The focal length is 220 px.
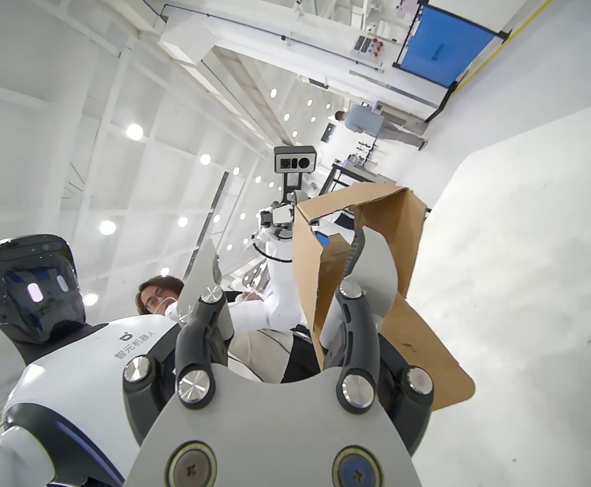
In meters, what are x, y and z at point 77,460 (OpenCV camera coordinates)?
(-0.269, 0.297, 0.260)

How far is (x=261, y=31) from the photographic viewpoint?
299.8 centimetres

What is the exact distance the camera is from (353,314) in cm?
8.0

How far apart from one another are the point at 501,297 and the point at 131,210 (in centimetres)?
396.3

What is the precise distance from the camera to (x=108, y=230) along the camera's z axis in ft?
10.196

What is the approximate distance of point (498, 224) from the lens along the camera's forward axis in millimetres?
371

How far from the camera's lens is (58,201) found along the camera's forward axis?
2.318 m

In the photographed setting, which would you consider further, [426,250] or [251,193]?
[251,193]

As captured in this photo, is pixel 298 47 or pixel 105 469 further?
pixel 298 47

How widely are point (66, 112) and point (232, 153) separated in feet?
9.247

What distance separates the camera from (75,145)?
2350mm

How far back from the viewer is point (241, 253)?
6200mm

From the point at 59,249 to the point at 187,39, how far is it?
3198mm

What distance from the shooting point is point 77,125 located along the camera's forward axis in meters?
2.220

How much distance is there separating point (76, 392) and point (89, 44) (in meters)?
3.181

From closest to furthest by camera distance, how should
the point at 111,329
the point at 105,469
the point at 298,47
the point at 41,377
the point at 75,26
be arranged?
the point at 105,469 < the point at 41,377 < the point at 111,329 < the point at 75,26 < the point at 298,47

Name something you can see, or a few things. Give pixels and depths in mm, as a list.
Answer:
- blue wall panel [443,40]: 2659 mm

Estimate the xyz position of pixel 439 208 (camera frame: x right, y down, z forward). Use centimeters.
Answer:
(46.0, -8.4, 62.4)
